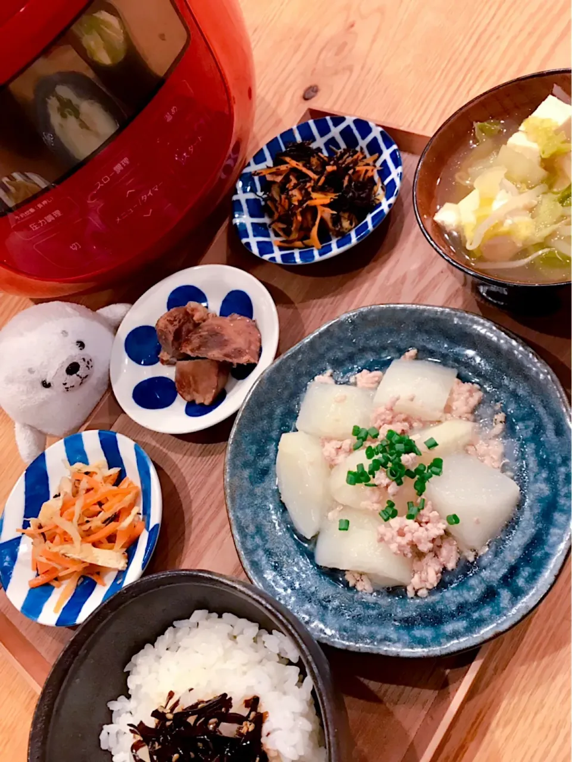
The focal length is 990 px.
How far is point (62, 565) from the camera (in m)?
0.586
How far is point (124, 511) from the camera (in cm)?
59.5
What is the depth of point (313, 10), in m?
0.701
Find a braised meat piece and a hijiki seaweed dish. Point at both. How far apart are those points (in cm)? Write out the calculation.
Braised meat piece: at (224, 340), depth ≈ 60.1 cm
Hijiki seaweed dish: at (319, 192), depth ≈ 62.2 cm
Gap across the image ≈ 11.0 cm
Depth gap = 62.2 − 60.1 = 2.1 cm
Straight-line distance = √(gap across the image² + depth gap²) = √(11.0² + 2.1²) = 11.2 cm
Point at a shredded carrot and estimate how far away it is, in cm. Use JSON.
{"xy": [84, 529], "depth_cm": 59.3}
